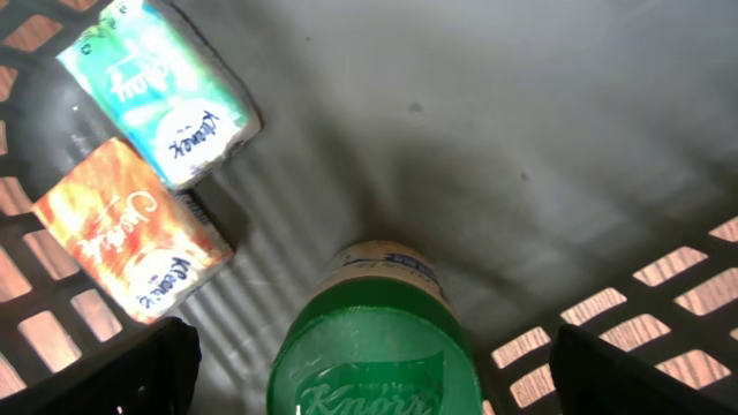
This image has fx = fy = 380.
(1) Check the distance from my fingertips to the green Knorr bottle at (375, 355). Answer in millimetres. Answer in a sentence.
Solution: Right now, the green Knorr bottle at (375, 355) is 7 mm from the gripper tips.
